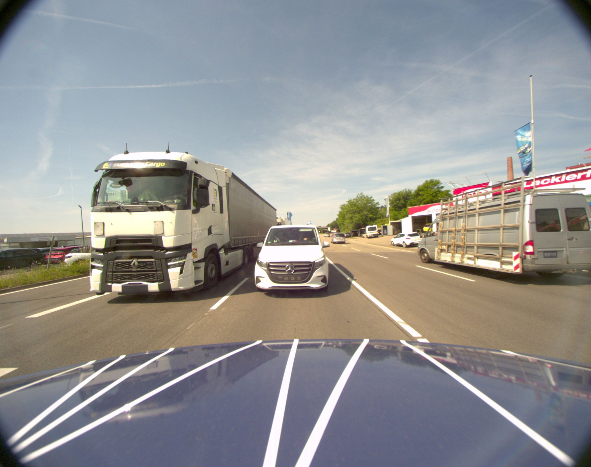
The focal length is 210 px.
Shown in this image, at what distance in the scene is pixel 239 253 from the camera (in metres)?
8.81

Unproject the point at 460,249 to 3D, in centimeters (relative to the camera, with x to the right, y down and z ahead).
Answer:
(599, 50, 761)

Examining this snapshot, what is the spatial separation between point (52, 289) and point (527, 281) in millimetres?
14521

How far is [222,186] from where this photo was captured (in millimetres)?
6956

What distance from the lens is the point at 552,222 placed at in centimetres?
501

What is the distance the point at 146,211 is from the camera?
468 cm

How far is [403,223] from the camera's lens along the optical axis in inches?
1460

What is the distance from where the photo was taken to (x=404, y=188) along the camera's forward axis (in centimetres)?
4926

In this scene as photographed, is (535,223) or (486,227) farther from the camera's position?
(486,227)

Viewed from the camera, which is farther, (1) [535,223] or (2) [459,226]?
(2) [459,226]

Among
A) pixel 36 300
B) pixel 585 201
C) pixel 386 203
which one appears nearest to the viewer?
pixel 585 201

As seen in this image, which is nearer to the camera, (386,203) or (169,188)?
(169,188)

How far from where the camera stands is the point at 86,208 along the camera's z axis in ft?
16.6

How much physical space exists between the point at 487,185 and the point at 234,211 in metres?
21.3

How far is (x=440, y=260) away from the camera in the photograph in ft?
29.5

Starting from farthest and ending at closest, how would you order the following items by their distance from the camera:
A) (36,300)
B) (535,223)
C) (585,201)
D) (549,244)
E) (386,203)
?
(386,203)
(36,300)
(535,223)
(549,244)
(585,201)

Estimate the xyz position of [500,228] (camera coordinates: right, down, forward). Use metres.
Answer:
(6.17, -0.22, 6.28)

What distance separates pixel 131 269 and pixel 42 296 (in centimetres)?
463

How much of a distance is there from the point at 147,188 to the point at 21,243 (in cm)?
4891

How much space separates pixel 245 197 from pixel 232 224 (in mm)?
2337

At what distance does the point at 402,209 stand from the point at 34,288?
54.3 metres

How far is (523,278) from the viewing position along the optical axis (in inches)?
219

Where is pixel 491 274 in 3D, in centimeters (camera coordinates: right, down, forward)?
(588, 116, 625)
